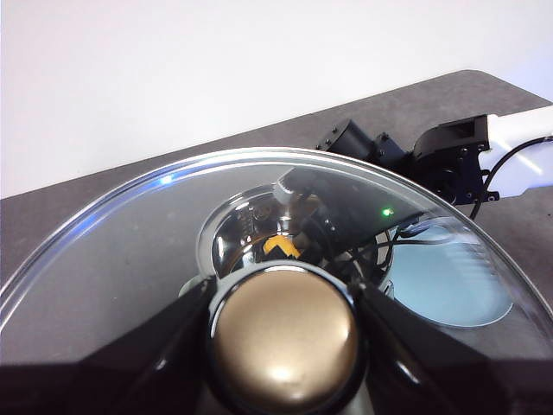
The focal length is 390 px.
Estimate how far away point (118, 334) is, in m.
0.178
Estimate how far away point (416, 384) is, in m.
0.080
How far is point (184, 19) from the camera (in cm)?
72.9
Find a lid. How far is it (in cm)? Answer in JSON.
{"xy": [174, 233], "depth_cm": 19.0}
